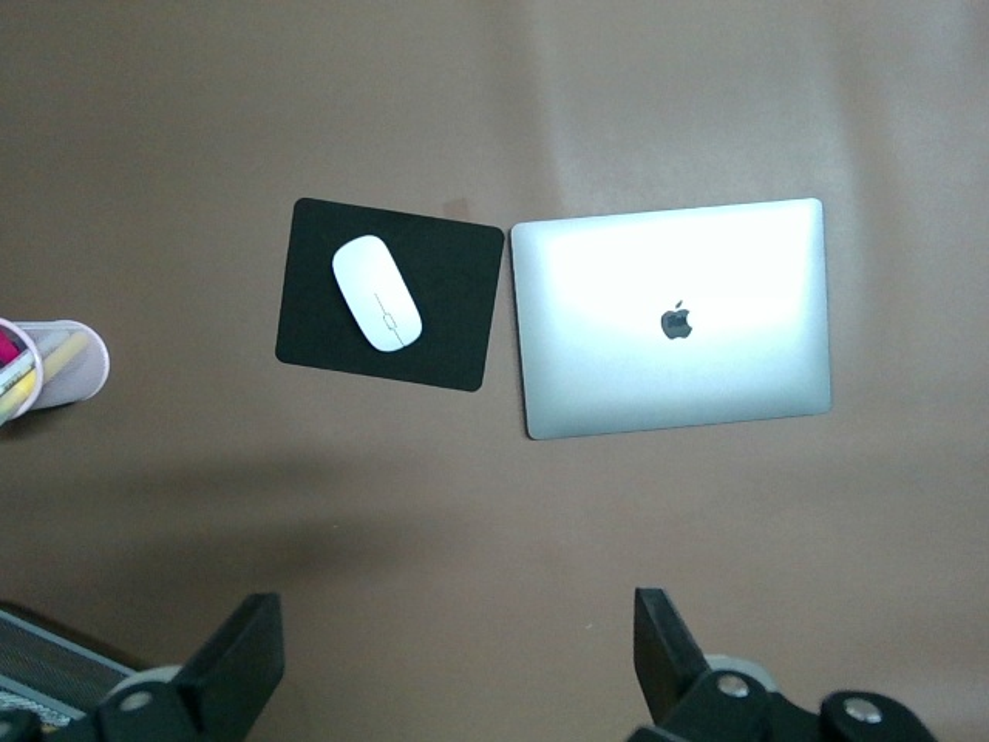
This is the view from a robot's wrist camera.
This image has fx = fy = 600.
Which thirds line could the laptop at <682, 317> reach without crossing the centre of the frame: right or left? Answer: right
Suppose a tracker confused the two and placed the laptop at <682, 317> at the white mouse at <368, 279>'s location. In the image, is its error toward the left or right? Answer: left
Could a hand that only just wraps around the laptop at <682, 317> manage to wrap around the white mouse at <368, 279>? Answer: yes
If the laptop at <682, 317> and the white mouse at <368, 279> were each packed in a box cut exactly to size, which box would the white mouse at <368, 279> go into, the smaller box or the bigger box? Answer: the smaller box
